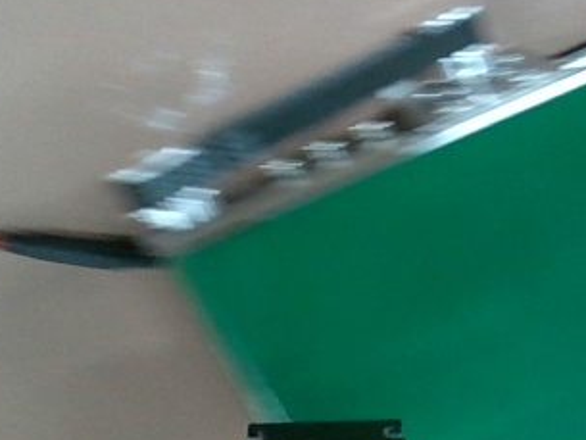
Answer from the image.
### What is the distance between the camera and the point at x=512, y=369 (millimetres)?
Roughly 238 mm

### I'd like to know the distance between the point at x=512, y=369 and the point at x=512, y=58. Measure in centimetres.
Roughly 11.0 cm

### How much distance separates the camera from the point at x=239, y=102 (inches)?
Roughly 11.0 in

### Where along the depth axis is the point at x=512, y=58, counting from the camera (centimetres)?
Roughly 26.1 cm

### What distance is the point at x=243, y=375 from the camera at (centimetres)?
Roughly 24.3 cm

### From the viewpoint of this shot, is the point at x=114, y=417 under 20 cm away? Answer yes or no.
No

